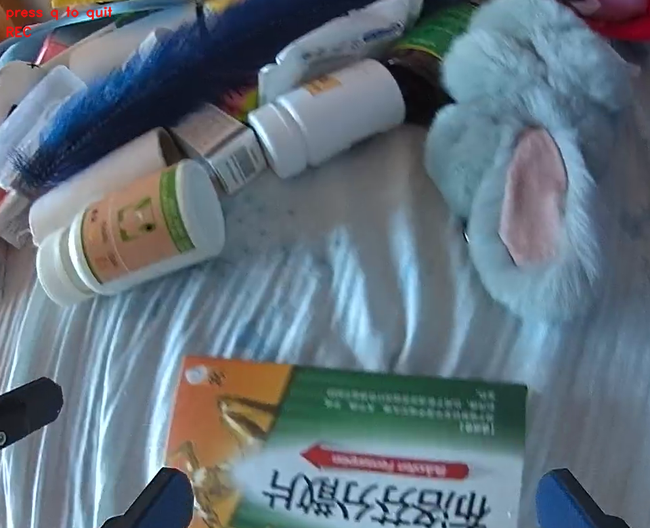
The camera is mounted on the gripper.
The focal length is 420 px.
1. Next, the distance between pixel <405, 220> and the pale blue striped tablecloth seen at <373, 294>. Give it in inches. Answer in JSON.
{"result_in": 1.7}
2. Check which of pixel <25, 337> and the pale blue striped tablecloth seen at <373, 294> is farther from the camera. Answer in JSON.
{"result": "pixel <25, 337>"}
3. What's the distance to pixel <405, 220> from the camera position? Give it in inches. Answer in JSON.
{"result_in": 8.0}
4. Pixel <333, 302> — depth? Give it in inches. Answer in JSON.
{"result_in": 7.3}
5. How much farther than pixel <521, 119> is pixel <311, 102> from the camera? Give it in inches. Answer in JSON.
{"result_in": 1.8}
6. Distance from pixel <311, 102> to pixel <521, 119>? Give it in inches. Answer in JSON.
{"result_in": 4.1}
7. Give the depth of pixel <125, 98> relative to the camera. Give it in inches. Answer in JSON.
{"result_in": 8.5}
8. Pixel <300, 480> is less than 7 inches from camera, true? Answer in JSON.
{"result": true}
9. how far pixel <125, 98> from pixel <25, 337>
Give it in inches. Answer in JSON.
{"result_in": 6.2}
